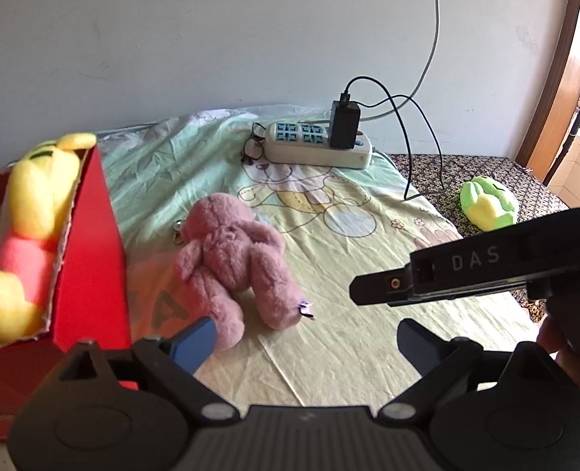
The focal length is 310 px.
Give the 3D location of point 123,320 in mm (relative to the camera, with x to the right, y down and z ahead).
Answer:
(-137, 68, 221)

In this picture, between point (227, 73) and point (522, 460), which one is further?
point (227, 73)

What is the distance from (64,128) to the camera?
0.48 metres

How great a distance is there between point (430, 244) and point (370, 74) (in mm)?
489

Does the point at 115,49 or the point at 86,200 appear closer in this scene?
the point at 86,200

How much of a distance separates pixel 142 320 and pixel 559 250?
28.5cm

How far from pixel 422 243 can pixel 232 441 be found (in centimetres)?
34.6

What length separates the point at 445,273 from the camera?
110mm

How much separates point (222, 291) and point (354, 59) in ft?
1.99

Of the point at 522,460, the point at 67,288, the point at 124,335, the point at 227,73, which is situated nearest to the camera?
the point at 522,460

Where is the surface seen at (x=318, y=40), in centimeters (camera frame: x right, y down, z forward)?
(5.2, -41.1, 55.5)

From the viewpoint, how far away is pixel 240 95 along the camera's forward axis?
1.942 ft

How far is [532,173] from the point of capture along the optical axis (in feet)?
3.41

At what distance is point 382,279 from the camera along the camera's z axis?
159 millimetres

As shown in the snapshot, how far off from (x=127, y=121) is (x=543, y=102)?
1395 mm

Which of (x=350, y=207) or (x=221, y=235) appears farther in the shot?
(x=350, y=207)

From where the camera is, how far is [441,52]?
63.9cm

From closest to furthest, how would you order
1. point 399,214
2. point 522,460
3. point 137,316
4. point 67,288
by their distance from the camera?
point 522,460 < point 67,288 < point 137,316 < point 399,214

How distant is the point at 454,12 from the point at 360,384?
2.815 ft

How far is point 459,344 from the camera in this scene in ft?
0.29

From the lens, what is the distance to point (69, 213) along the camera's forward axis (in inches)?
5.77

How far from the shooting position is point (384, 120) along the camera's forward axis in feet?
2.45

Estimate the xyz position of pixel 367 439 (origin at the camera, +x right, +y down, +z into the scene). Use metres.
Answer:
(0.014, 0.039, 0.048)
